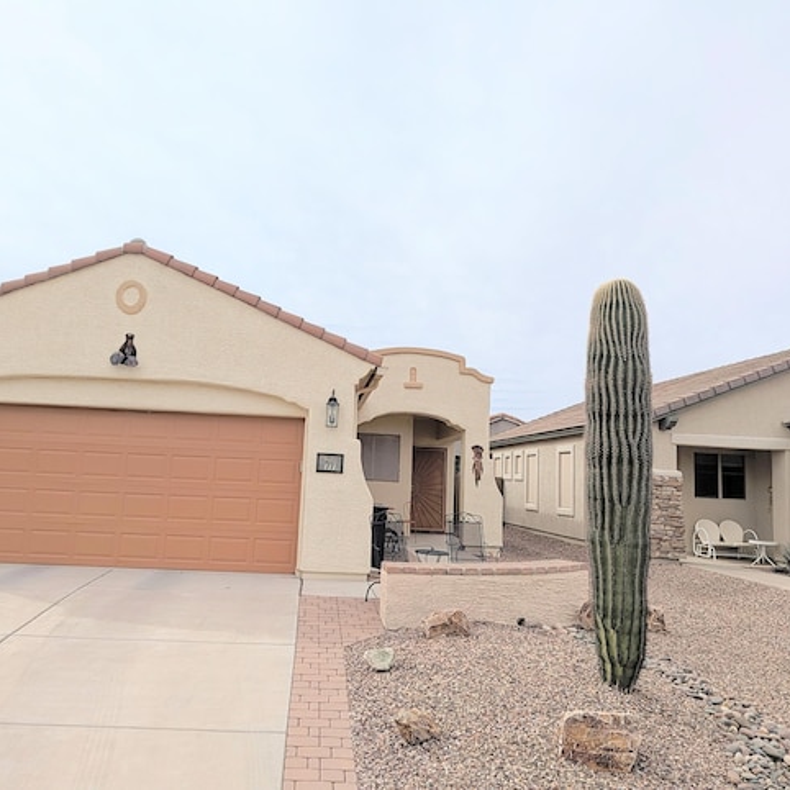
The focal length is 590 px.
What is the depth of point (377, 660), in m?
5.182
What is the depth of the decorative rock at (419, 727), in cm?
378.7
